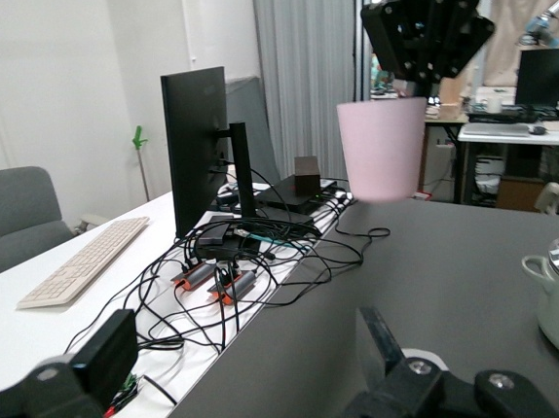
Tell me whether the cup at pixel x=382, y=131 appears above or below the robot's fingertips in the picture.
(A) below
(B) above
B

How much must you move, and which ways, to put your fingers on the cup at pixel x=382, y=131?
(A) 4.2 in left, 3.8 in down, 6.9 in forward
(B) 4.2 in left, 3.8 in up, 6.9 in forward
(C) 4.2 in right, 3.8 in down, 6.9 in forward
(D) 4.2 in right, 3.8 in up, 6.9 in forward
D

